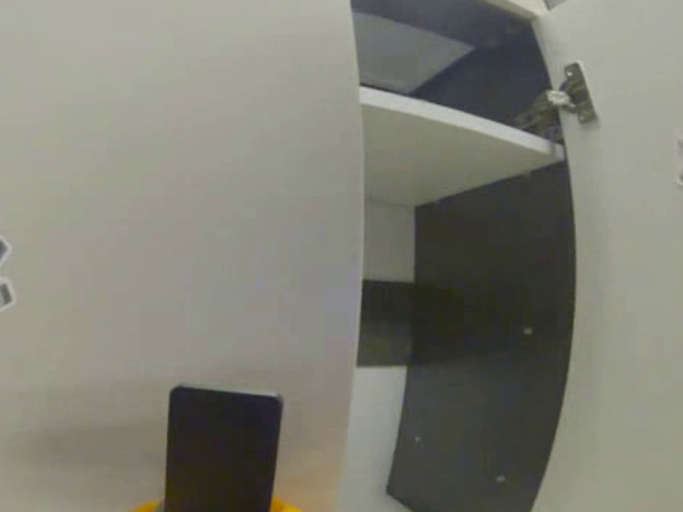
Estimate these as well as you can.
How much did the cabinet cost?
I can't tell the cabinet's price from the photo.
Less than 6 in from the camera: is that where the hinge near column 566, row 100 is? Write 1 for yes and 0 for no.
0
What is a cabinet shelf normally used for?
Holding stored items.
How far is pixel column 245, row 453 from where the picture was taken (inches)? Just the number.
4.5
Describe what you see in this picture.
A white cabinet with its right door open shows a white shelf and a dark inner side wall, while a flat black piece with a bit of yellow at its base sticks up at the bottom of the view.
